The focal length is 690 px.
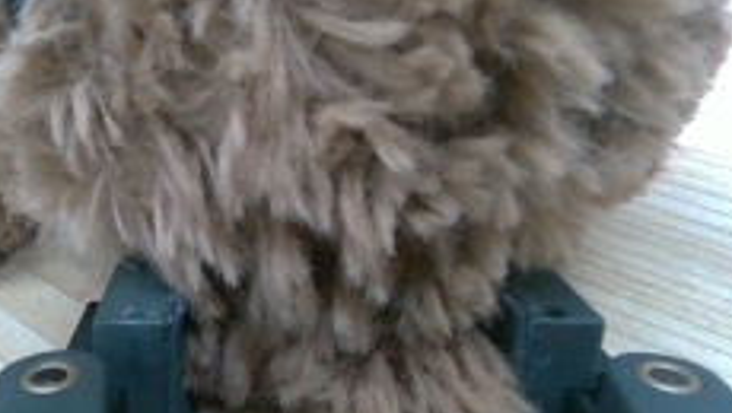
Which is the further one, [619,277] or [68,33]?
[619,277]

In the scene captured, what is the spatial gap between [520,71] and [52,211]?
5.0cm

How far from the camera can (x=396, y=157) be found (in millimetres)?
65

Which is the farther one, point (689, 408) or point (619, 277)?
point (619, 277)

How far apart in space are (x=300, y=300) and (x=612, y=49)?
0.038 meters

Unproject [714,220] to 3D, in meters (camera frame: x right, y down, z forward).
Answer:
(0.062, 0.003, 0.135)

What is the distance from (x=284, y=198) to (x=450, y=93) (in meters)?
0.018

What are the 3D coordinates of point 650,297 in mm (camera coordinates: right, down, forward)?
(48, 16, 128)

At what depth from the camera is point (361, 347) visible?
0.241 feet

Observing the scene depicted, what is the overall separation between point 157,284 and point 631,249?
93mm

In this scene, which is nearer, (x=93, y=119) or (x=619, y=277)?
(x=93, y=119)

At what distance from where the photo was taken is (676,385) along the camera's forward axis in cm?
7.1

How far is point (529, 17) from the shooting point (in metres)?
0.066

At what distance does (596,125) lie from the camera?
7.5 centimetres

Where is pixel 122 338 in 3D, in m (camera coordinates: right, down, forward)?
(-0.025, 0.013, 0.067)

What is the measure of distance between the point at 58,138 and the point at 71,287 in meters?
0.091

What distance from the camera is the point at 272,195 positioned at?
66 mm

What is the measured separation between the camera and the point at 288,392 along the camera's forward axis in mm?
75

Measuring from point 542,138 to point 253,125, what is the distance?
27 millimetres

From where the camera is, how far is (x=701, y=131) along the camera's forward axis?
0.488 feet

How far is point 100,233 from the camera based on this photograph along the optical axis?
72 millimetres
